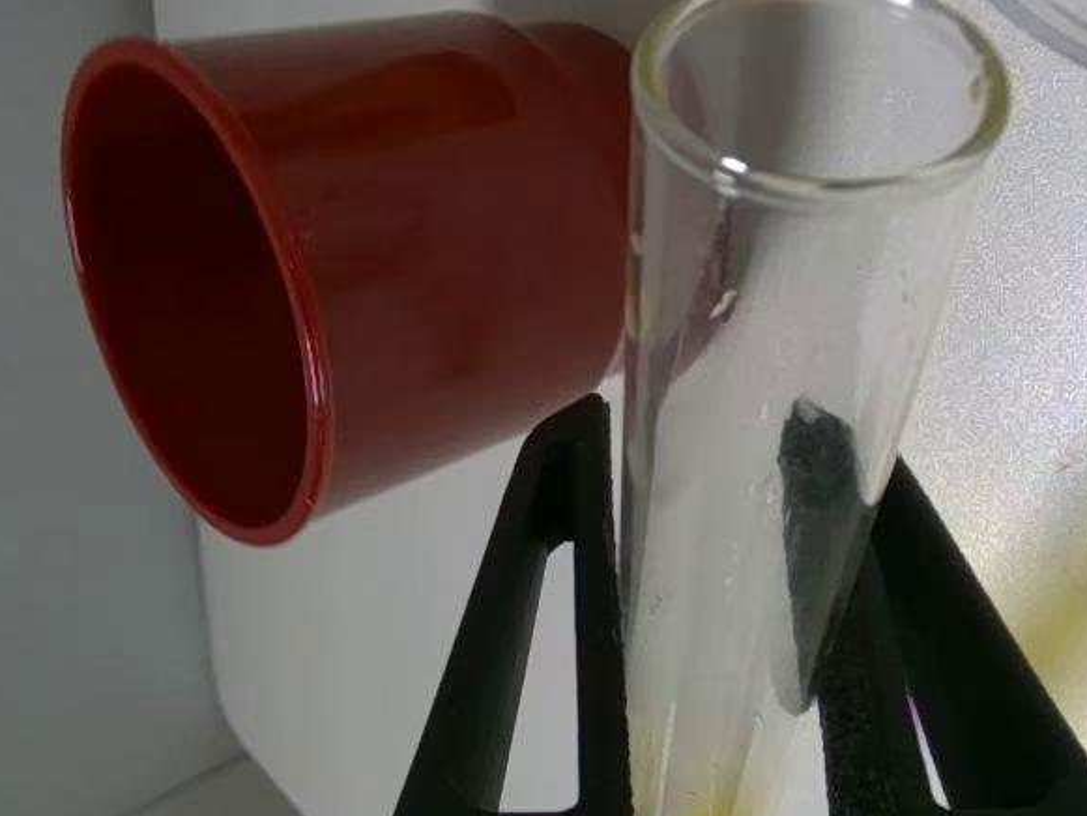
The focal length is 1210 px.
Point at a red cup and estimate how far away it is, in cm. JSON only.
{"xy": [347, 184], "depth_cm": 17.3}
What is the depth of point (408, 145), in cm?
18.3
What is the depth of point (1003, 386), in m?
0.195
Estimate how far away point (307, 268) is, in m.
0.166
